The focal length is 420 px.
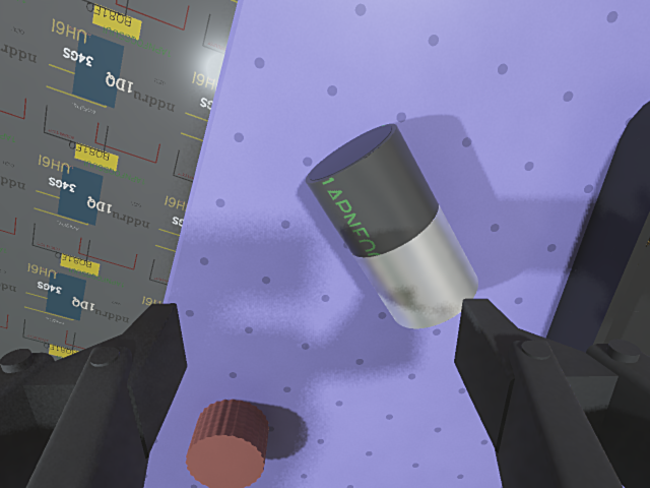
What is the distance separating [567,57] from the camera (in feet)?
0.454

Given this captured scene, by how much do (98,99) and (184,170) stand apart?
9.14 inches

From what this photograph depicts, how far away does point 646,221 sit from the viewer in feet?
0.444

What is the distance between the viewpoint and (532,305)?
0.577ft

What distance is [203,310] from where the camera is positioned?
0.567ft

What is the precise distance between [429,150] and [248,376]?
4.77 inches

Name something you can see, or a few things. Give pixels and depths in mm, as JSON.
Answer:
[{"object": "cap", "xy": [229, 444], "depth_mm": 176}, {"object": "battery", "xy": [394, 227], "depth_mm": 125}]

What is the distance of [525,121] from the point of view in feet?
0.480

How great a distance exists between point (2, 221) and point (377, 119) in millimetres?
1202

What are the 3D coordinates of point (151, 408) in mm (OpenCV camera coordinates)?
(-32, 31, 78)

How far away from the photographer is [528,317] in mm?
178

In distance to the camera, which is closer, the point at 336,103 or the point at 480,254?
the point at 336,103

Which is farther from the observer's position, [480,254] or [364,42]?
[480,254]

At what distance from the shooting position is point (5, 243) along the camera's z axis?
1056 millimetres

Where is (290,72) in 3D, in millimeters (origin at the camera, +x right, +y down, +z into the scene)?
(-11, -56, 138)

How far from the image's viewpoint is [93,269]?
1092 millimetres

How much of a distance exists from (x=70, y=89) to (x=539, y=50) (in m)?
1.036
